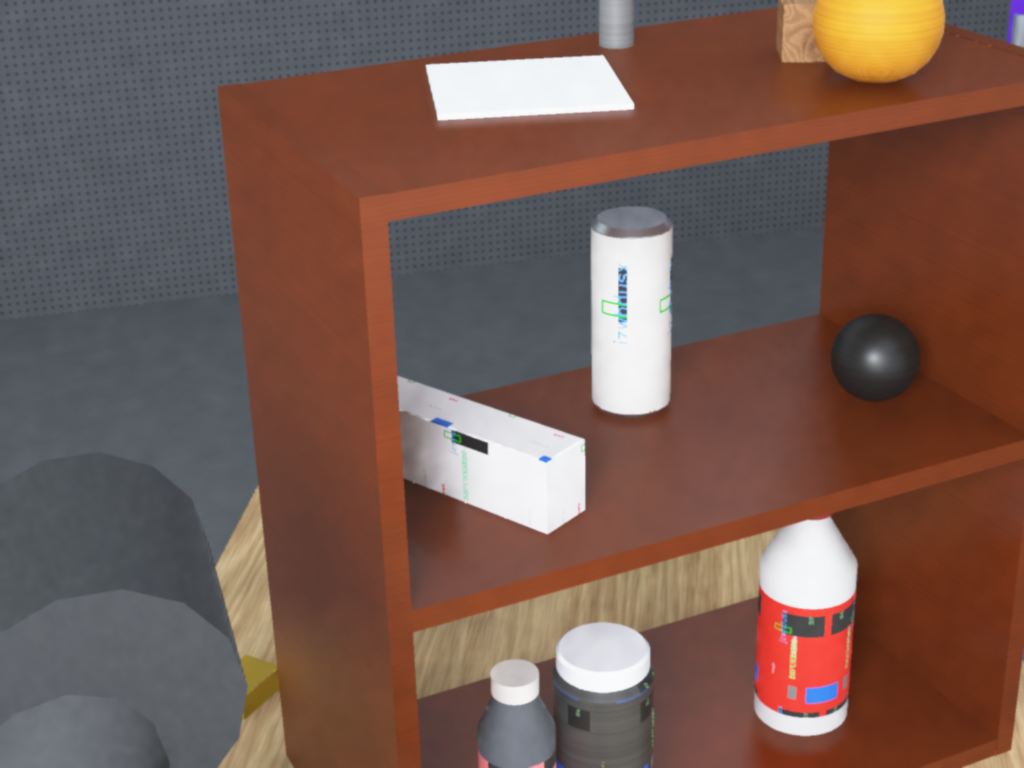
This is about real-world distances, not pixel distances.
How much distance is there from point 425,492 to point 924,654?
1.430ft

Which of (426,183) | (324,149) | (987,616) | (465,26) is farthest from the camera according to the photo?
(465,26)

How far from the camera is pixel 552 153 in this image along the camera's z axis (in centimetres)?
87.1

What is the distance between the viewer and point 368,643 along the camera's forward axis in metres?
0.960

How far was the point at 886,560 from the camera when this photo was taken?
126.8 centimetres

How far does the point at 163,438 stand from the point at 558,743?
2367 mm

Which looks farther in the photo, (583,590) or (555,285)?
(555,285)

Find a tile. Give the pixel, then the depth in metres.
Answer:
[525,87], 0.977 metres

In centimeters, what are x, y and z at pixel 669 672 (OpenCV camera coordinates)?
(11.9, 21.8, 127.3)

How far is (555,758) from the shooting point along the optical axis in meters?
1.067

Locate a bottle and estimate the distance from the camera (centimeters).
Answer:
(516, 721), 104.0 centimeters

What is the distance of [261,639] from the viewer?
1353 millimetres

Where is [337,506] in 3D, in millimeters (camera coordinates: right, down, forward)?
(-100, 70, 959)

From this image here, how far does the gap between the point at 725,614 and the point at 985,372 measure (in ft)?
1.081

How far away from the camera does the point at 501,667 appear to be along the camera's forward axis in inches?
41.37

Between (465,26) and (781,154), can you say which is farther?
(781,154)

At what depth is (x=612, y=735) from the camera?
106.5 cm

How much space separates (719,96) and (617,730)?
1.314ft

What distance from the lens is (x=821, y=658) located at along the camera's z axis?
1171 millimetres
